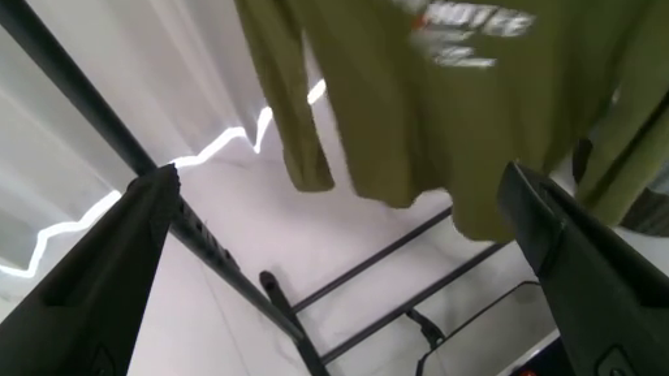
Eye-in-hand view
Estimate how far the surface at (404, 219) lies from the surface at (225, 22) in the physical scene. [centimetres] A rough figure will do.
Approx. 70 centimetres
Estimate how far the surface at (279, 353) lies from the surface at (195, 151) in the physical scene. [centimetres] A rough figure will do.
Approx. 68 centimetres
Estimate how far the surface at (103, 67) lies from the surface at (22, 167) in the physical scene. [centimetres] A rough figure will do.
Approx. 36 centimetres
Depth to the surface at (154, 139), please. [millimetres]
Approx. 1221 millimetres
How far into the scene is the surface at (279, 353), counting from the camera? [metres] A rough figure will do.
Approx. 1.02 metres
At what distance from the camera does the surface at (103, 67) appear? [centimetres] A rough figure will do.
Approx. 98 centimetres
